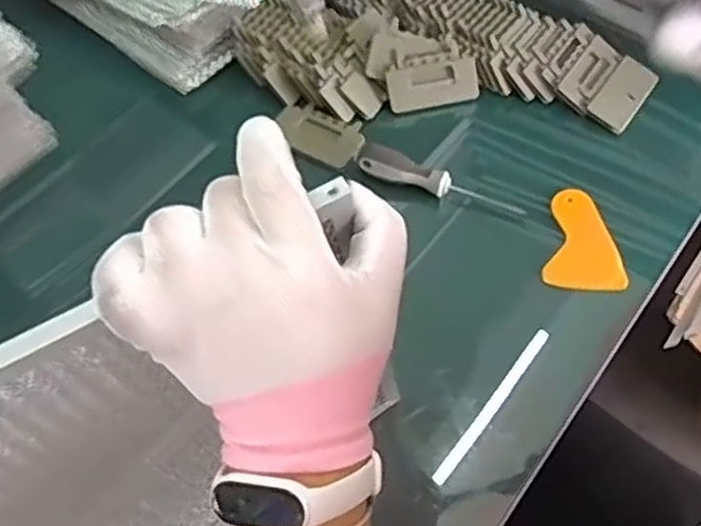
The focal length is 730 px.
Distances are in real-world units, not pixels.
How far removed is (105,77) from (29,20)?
9.4cm

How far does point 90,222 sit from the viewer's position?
2.653 ft

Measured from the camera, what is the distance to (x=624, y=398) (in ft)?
3.876

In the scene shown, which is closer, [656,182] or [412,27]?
[412,27]

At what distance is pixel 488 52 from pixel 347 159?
0.171 metres

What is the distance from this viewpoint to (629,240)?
0.951 metres

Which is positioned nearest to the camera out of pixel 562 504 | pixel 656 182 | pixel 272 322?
pixel 272 322

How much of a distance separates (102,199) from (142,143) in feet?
0.225

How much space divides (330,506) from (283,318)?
85 millimetres

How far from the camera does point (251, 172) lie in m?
0.291

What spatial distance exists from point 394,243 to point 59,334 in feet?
0.451

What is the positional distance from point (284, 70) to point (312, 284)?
1.491 ft

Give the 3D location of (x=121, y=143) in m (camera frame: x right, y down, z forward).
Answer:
(-0.217, -0.118, 0.801)

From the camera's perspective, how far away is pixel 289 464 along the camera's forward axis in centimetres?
32.0

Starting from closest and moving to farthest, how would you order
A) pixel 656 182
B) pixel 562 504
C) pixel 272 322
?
1. pixel 272 322
2. pixel 562 504
3. pixel 656 182

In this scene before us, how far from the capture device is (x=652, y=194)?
866 mm

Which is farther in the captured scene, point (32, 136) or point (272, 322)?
point (32, 136)

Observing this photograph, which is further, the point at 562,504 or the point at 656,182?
the point at 656,182

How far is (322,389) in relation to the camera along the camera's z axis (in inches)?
12.61

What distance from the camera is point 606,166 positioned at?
870mm

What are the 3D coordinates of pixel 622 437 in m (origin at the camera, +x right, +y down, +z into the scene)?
(0.284, 0.183, 0.710)

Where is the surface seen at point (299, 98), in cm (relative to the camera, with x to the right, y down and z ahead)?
(-4.0, -15.5, 72.1)

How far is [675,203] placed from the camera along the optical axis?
853mm
